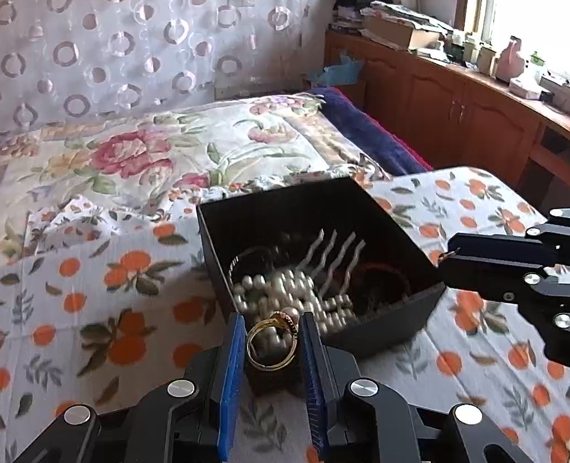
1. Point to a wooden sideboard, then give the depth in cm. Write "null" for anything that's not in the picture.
x=467, y=104, 125.3 cm
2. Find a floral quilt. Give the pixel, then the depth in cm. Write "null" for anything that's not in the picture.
x=139, y=154, 95.4 cm
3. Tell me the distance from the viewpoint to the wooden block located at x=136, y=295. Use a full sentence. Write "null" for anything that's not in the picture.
null
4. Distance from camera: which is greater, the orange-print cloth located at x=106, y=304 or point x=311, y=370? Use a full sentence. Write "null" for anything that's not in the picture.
Of the orange-print cloth located at x=106, y=304 and point x=311, y=370, the more remote from the camera is the orange-print cloth located at x=106, y=304.
